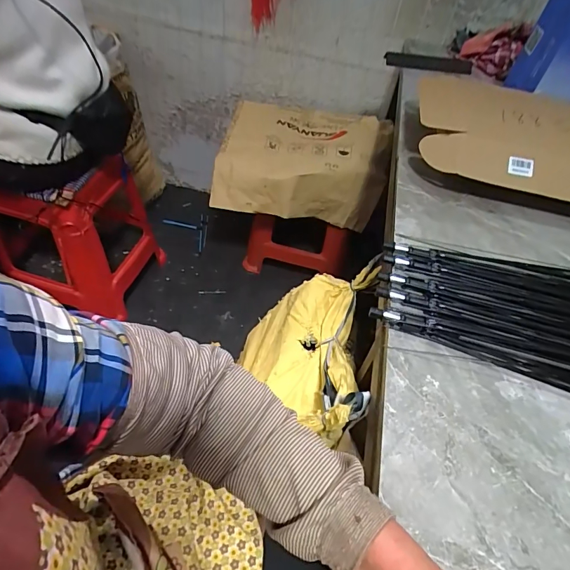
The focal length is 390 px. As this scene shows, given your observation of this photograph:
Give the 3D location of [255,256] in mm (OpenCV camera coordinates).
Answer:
(-109, -106, 1466)

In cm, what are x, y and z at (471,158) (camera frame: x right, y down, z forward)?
(32.9, -22.3, 69.2)

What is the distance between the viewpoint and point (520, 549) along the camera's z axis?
350mm

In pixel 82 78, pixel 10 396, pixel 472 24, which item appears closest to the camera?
pixel 10 396

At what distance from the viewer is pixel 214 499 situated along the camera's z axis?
48.4 centimetres

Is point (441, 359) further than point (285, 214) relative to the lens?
No

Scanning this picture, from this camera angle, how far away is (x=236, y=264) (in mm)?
1508

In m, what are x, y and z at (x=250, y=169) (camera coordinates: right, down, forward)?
(-0.103, -0.342, 1.161)

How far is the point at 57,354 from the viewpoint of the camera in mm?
212

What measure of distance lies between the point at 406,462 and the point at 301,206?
933mm

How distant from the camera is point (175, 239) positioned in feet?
5.16

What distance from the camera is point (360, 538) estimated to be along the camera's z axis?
250 millimetres

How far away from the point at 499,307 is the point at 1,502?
0.53 meters

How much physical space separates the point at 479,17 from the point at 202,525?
1438 millimetres

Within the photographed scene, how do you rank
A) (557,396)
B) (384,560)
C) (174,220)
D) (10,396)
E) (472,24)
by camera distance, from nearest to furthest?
(10,396) < (384,560) < (557,396) < (472,24) < (174,220)

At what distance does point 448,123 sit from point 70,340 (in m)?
0.70

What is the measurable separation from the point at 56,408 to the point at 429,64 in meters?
1.24

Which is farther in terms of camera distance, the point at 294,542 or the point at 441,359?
the point at 441,359

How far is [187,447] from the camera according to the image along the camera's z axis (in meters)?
0.30

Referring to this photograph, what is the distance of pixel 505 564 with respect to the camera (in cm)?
34.0

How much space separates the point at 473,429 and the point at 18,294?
0.43 metres

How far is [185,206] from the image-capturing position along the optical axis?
66.09 inches
